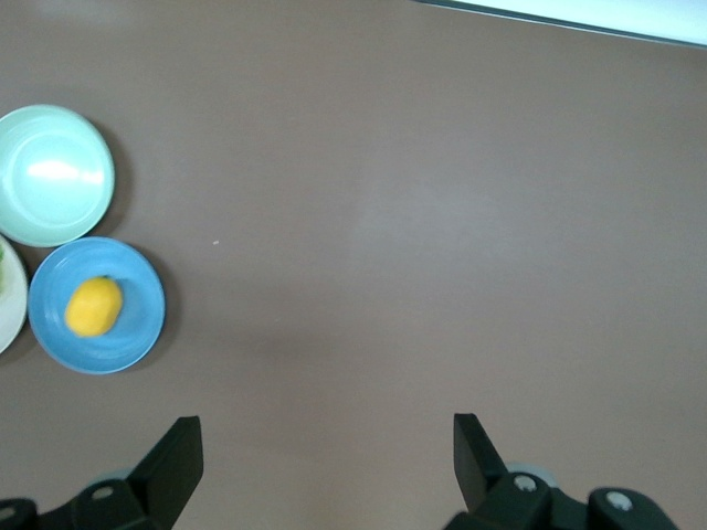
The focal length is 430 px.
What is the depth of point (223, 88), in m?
0.612
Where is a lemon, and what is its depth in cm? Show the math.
Position in the image: (94, 306)
Endpoints: (79, 336), (109, 278)
Size in the image = √((109 − 79)² + (336 − 278)²) = 65 px
Physical size ≈ 8.9 cm
Distance = focal length × physical size ÷ size in the image = 430 × 8.9 ÷ 65 = 58.9 cm
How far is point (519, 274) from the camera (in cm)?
61.3
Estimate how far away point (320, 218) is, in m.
0.618
